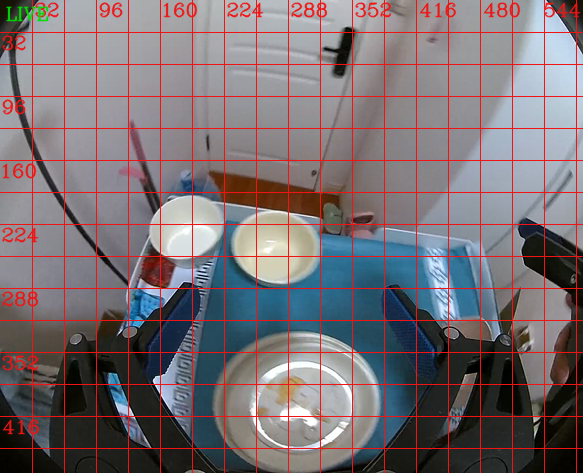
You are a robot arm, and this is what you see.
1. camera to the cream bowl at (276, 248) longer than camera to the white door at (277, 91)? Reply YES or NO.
NO
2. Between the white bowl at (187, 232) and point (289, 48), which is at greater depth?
point (289, 48)
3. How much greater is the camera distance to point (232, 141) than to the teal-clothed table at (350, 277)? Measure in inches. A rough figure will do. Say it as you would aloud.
thirty-six inches
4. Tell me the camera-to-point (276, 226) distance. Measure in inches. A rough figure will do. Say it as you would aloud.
thirteen inches
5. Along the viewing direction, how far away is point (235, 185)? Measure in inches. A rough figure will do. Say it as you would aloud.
fifty-six inches
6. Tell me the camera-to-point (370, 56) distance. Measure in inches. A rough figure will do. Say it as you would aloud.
thirty inches
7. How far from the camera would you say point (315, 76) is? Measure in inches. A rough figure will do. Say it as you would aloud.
thirty-six inches
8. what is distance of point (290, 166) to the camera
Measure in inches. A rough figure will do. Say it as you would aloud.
fifty-five inches
